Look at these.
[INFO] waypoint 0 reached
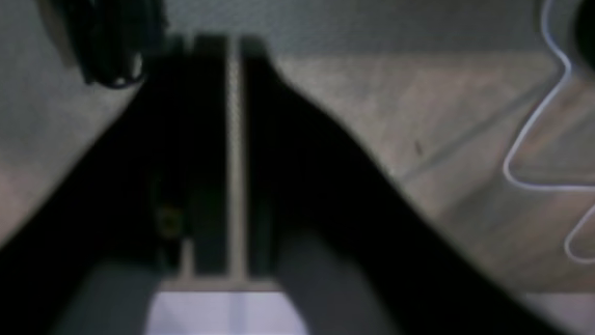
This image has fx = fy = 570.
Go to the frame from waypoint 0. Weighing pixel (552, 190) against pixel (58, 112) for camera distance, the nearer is pixel (58, 112).
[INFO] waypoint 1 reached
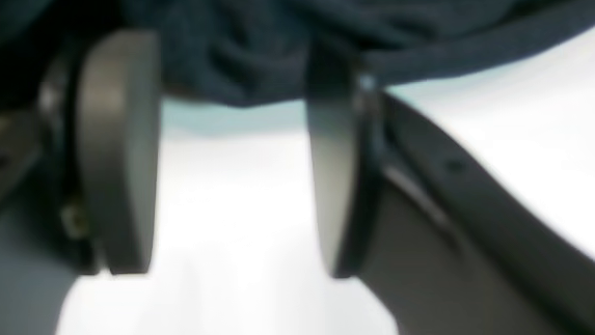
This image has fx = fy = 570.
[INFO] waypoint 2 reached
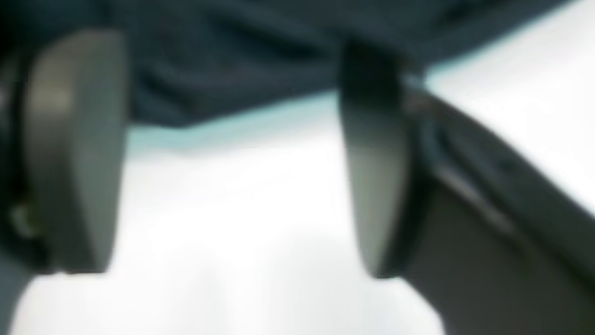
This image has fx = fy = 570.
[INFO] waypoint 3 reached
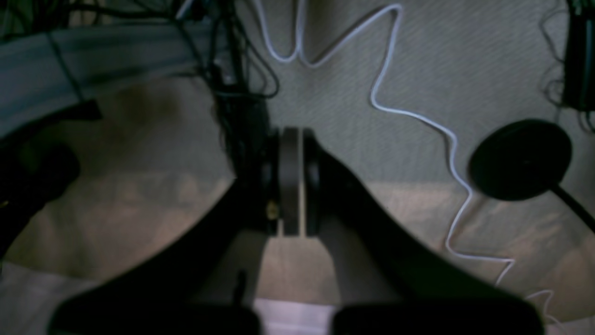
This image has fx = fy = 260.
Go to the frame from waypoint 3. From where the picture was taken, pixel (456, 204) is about 35.5 centimetres away.
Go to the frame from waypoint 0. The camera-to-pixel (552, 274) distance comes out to 87.1 centimetres.
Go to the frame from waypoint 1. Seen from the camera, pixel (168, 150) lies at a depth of 16.2 centimetres.
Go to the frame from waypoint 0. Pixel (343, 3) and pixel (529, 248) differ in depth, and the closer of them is pixel (343, 3).
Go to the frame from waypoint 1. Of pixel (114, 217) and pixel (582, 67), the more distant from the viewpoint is pixel (582, 67).
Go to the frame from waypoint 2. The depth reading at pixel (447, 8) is 19.1 centimetres.
